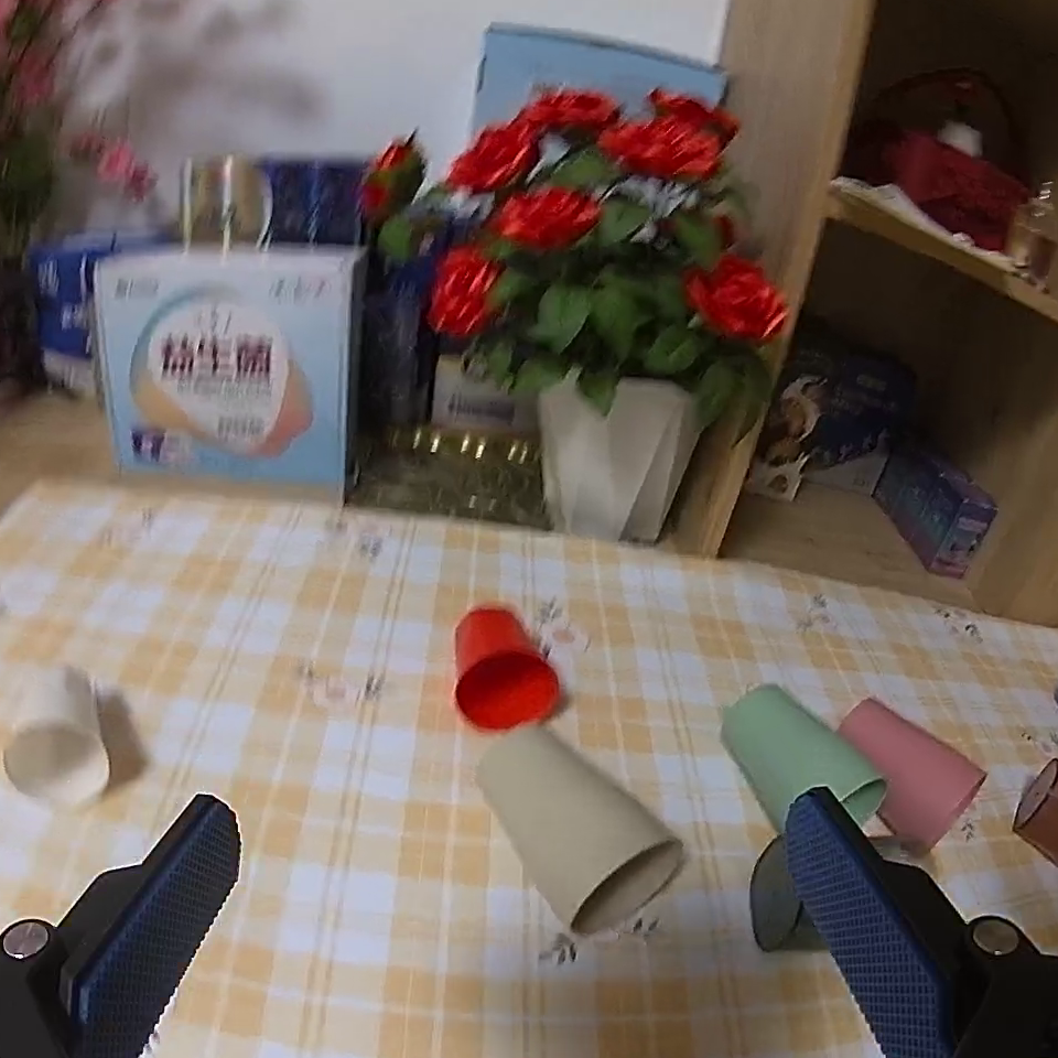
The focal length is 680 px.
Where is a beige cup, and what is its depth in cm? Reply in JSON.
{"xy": [589, 841], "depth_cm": 30.3}
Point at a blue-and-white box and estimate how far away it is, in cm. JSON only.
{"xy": [227, 354], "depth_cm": 59.4}
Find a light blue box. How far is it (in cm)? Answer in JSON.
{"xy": [521, 60], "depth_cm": 57.4}
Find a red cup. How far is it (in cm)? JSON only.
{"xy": [509, 687], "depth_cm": 44.7}
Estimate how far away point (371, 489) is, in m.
0.693
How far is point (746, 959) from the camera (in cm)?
32.3
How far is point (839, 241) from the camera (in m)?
0.733
